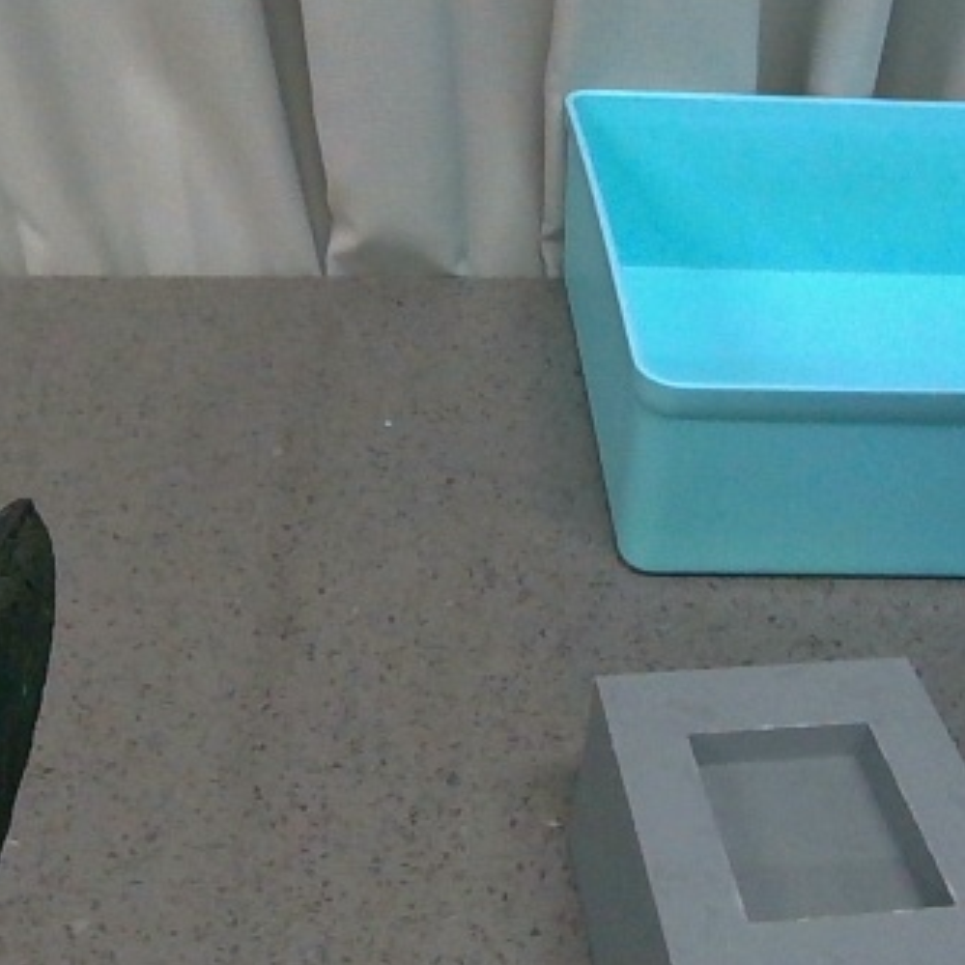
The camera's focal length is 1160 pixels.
What lateral offset separates the square-recess cube at pixel x=807, y=824 from the gripper's fingertips? [inches] 3.6 inches to the right.
Along the approach direction, how far is the box at pixel x=879, y=476 past the fingertips? [inches] 9.6 inches.
What forward distance along the tool axis separates the fingertips from the square-recess cube at pixel x=807, y=824? [inches] 4.3 inches.
The gripper must shift which way to line up with the box at pixel x=879, y=476, left or right? Right.
